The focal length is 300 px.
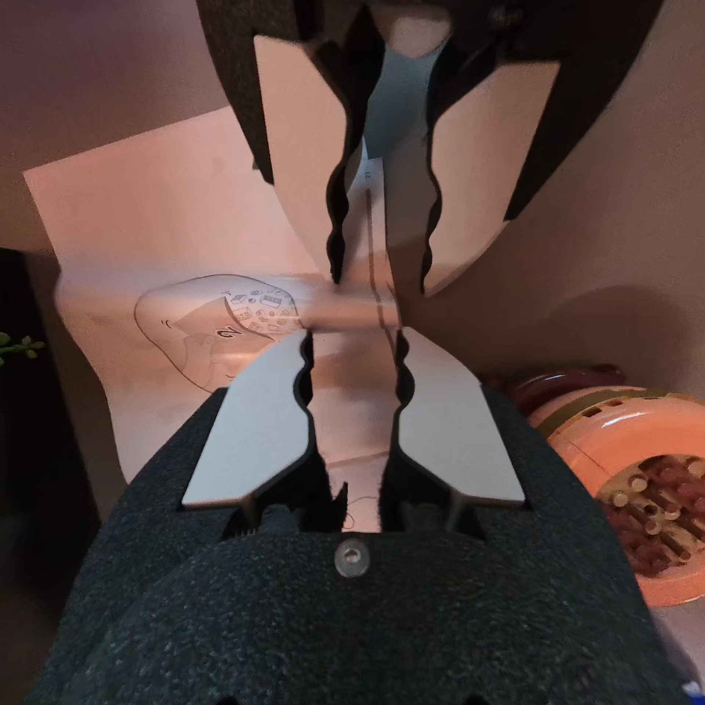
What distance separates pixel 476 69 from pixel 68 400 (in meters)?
0.248

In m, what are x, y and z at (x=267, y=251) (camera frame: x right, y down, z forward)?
(-0.046, -0.054, 0.159)

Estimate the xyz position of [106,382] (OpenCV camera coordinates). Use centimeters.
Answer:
(-14.6, 1.8, 17.5)

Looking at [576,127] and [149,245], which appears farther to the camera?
[149,245]

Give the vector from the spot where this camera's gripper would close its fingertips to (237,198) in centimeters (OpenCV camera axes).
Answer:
(-6.0, -7.2, 1.0)

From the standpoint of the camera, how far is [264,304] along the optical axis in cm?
15.2

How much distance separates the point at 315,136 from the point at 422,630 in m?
0.118

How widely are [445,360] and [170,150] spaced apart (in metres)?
0.171

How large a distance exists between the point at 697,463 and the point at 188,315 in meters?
0.220

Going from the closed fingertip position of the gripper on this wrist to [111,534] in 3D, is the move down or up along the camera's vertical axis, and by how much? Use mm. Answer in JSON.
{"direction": "down", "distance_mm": 44}

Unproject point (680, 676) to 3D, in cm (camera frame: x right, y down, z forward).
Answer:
(21.7, 21.4, 19.6)

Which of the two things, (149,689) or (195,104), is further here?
(195,104)

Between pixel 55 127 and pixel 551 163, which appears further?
pixel 55 127

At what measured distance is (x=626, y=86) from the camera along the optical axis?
13.9cm

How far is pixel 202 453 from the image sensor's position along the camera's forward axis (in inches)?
2.85

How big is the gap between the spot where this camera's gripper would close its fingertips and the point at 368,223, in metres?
0.060

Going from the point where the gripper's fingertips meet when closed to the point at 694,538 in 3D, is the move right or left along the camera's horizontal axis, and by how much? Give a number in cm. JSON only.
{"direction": "right", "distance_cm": 11.8}

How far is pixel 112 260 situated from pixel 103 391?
0.077 meters

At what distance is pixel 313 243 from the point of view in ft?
0.414

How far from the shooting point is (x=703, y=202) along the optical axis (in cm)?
14.6

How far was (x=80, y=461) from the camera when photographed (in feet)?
0.600

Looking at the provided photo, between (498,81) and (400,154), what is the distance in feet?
0.281

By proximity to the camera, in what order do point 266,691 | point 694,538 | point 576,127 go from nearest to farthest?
point 266,691, point 576,127, point 694,538

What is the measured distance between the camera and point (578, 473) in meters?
0.098

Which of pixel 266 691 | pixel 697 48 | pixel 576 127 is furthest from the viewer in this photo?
pixel 697 48

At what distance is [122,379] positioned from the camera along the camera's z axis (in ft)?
0.573

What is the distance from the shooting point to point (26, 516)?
152 millimetres
